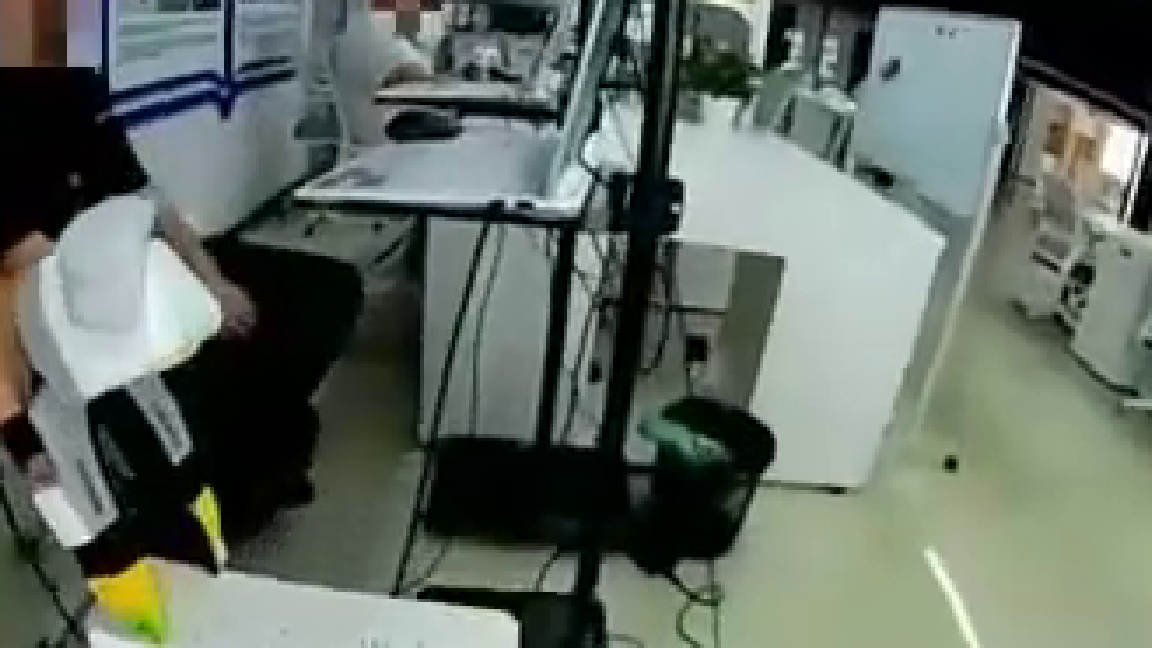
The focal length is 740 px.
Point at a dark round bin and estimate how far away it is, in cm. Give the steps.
Pixel: (691, 513)
Opposite edges: (689, 558), (724, 404)
Size in the image = sqrt((724 - 689)**2 + (558 - 404)**2) = 158 px
Real size ~ 34.7 cm
Depth = focal length * real size / size in the image = 740 * 34.7 / 158 = 162.5 cm
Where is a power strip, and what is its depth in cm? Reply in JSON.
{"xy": [246, 635], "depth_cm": 34.7}
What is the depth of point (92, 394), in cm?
27.1
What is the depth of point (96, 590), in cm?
30.6
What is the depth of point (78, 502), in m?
0.285
